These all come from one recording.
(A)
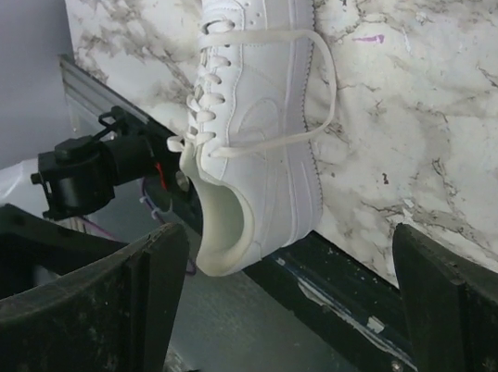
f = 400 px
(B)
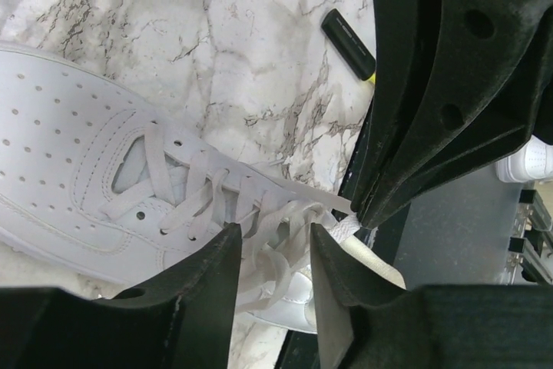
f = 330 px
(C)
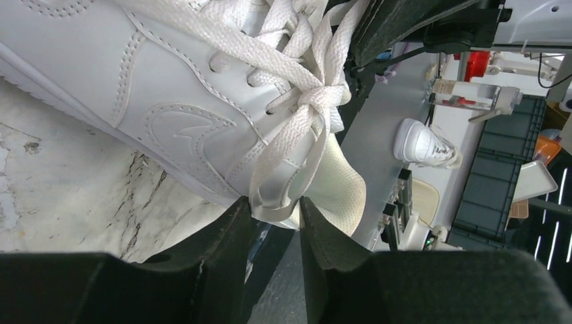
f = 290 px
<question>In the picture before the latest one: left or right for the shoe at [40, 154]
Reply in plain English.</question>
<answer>To center on the shoe at [40, 154], the arm must translate left.</answer>
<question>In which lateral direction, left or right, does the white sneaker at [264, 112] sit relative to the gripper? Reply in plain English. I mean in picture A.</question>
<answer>To grasp the white sneaker at [264, 112], the jaws have to slide left.</answer>
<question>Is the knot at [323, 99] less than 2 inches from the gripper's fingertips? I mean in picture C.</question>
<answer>no</answer>
